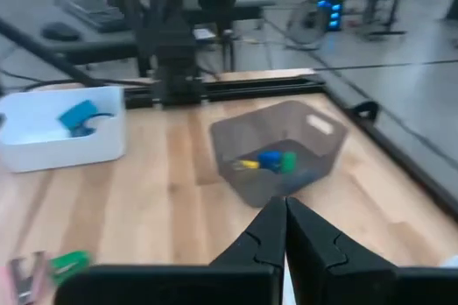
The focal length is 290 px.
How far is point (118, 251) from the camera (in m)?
0.356
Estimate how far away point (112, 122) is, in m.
0.460
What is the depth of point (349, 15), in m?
4.946
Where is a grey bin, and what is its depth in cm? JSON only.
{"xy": [285, 127], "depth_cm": 55.7}
